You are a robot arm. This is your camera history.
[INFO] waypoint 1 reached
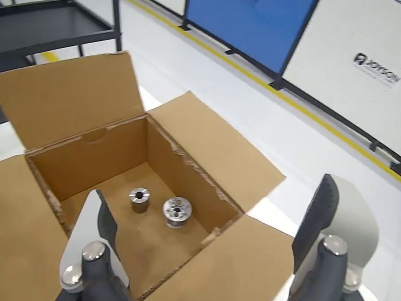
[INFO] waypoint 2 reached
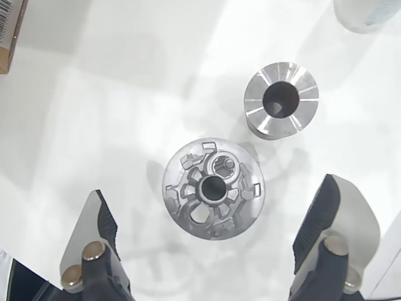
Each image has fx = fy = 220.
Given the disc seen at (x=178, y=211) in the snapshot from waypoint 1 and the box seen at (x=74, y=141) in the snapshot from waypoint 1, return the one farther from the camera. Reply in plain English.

The disc is the more distant one.

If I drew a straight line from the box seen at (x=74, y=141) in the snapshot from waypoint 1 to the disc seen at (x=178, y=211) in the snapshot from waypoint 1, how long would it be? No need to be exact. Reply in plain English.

Around 24 centimetres.

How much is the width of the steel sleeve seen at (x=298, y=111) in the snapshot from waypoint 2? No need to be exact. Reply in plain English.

Something like 4 centimetres.

